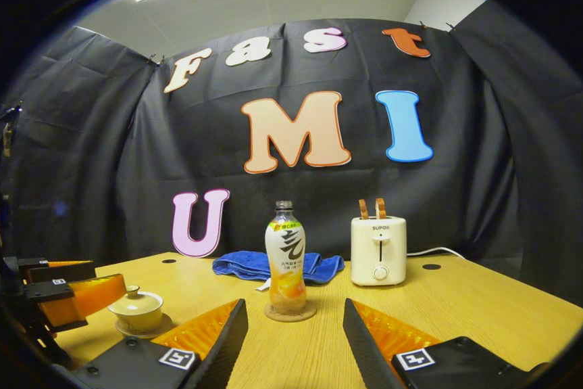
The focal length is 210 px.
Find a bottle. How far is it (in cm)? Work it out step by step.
Position in the image: (283, 235)
Edge pixels: (267, 257), (302, 257)
Size in the image = 302 − 267 = 35 px
Real size ≈ 5.3 cm
Depth = focal length × real size ÷ size in the image = 210 × 5.3 ÷ 35 = 31.8 cm
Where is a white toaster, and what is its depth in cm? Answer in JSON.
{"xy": [379, 247], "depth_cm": 39.9}
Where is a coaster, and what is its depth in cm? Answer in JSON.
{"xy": [289, 318], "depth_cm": 30.7}
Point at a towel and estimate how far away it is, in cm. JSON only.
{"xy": [247, 264], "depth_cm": 55.5}
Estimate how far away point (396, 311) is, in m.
0.30
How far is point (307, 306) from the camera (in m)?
0.35
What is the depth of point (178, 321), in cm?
26.8
